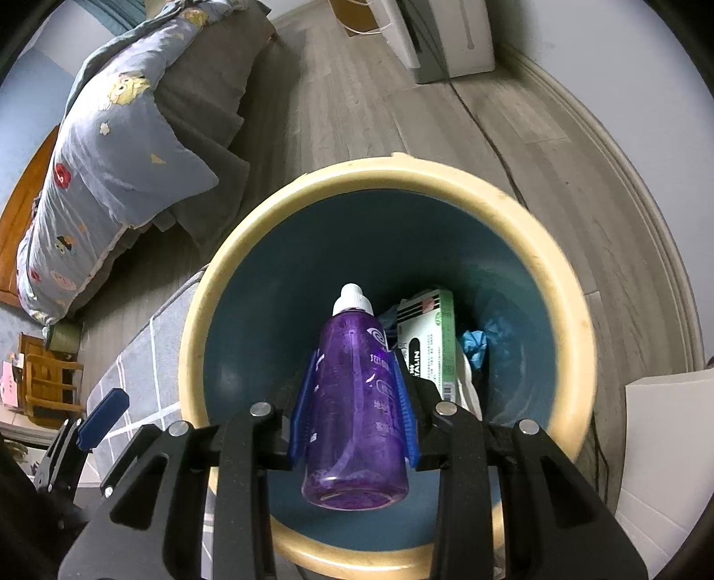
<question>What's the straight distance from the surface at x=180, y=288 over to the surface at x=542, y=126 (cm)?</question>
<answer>69 cm</answer>
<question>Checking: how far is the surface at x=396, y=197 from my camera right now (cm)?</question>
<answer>17 cm</answer>
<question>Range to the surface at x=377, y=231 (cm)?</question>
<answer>21 cm</answer>
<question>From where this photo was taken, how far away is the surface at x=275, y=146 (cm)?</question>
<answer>66 cm</answer>
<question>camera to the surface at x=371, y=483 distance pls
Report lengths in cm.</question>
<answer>6 cm</answer>
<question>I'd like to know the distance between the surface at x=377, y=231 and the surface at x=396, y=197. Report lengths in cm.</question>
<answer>4 cm</answer>
